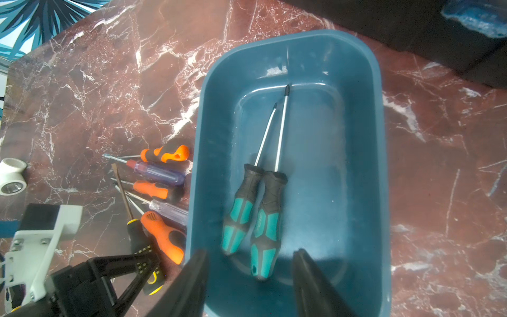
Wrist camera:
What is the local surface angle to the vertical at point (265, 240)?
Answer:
about 82 degrees
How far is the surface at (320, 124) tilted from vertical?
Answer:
about 89 degrees
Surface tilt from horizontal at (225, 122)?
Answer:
about 78 degrees
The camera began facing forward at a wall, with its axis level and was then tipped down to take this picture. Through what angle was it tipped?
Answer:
about 71 degrees
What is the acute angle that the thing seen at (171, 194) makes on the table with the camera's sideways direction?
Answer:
about 10 degrees
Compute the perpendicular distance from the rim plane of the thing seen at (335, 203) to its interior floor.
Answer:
about 2.5 inches
